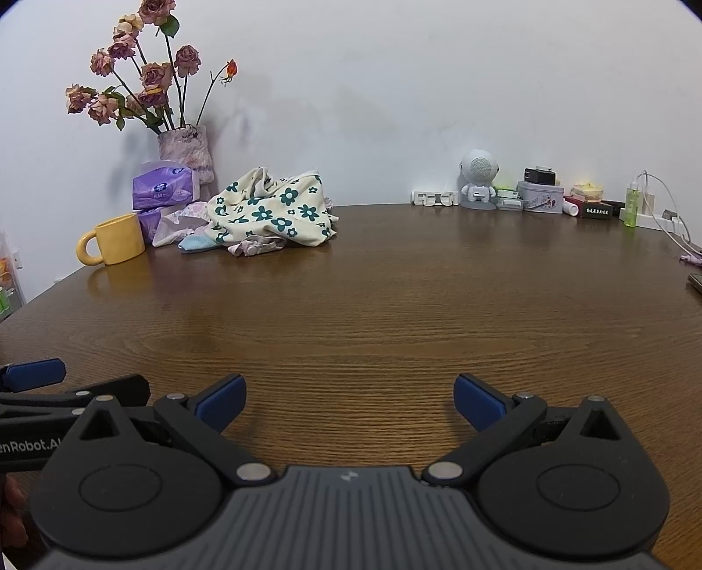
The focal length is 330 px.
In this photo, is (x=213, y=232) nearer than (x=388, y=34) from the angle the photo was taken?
Yes

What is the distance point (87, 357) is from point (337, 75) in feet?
2.40

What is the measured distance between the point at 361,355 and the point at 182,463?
17.6 centimetres

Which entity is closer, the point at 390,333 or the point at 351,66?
the point at 390,333

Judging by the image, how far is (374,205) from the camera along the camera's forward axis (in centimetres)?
73.3

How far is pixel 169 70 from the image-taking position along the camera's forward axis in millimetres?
492

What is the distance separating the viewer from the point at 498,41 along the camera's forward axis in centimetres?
54.3

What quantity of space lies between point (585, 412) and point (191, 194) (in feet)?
2.25

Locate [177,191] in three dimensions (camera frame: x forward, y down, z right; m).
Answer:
(0.568, -0.210, -0.346)

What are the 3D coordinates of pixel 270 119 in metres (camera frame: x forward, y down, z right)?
(0.694, -0.428, -0.194)

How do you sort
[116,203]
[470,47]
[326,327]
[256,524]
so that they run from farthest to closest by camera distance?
[116,203] → [470,47] → [326,327] → [256,524]

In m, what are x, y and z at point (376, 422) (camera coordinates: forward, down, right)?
(0.167, 0.068, 0.014)

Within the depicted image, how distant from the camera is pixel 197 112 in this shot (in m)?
0.69

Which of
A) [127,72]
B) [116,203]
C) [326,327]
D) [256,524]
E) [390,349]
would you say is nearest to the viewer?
[256,524]

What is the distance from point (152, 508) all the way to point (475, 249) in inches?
17.31

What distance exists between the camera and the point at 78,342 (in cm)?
25.1

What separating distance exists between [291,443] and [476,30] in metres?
0.87

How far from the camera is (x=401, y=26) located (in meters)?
0.56

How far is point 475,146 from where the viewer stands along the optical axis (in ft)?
2.20

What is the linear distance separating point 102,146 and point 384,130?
87.7 cm

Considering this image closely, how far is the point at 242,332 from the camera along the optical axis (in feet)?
0.85

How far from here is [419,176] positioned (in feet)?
2.36

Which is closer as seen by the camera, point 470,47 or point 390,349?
point 390,349
